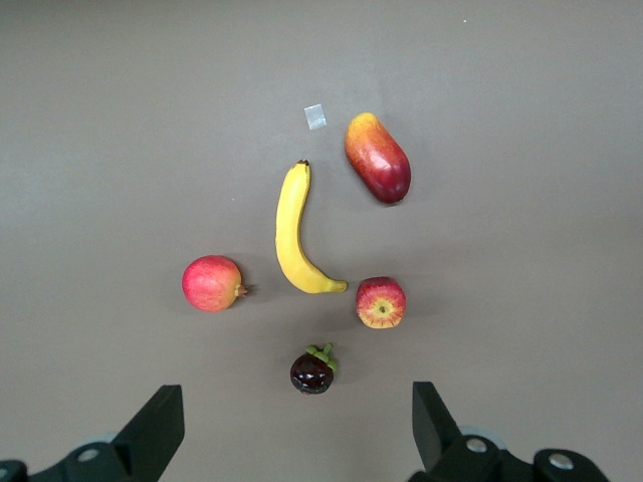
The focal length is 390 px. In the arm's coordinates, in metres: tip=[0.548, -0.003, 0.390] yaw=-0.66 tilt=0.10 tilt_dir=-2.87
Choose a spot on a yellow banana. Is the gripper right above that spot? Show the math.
Yellow banana: pixel (302, 273)
Where the gripper would land: (334, 242)
Error right in the picture ≈ -0.042 m
Error up in the picture ≈ -0.037 m
Picture right, in the arm's axes = (cos(yaw), sin(yaw)) = (cos(-0.66), sin(-0.66)) = (0.790, -0.613)
Picture up, in the arm's axes = (-sin(yaw), cos(yaw)) = (0.613, 0.790)
Move = error right * picture right + error up * picture up = -0.042 * (0.790, -0.613) + (-0.037) * (0.613, 0.790) = (-0.056, -0.003) m
Goal = tip + move = (0.548, -0.003) + (-0.056, -0.003) = (0.492, -0.006) m
Length of the move = sqrt((-0.056)^2 + (-0.003)^2) = 0.056 m
Lined up (within 0.02 m)? 0.056 >= 0.02, so no
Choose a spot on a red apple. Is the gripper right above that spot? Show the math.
Red apple: pixel (380, 298)
Where the gripper would land: (334, 242)
Error right in the picture ≈ 0.061 m
Error up in the picture ≈ -0.065 m
Picture right, in the arm's axes = (cos(yaw), sin(yaw)) = (cos(-0.66), sin(-0.66)) = (0.790, -0.613)
Picture up, in the arm's axes = (-sin(yaw), cos(yaw)) = (0.613, 0.790)
Move = error right * picture right + error up * picture up = 0.061 * (0.790, -0.613) + (-0.065) * (0.613, 0.790) = (0.008, -0.089) m
Goal = tip + move = (0.548, -0.003) + (0.008, -0.089) = (0.556, -0.092) m
Length of the move = sqrt(0.008^2 + (-0.089)^2) = 0.089 m
Lined up (within 0.02 m)? 0.089 >= 0.02, so no
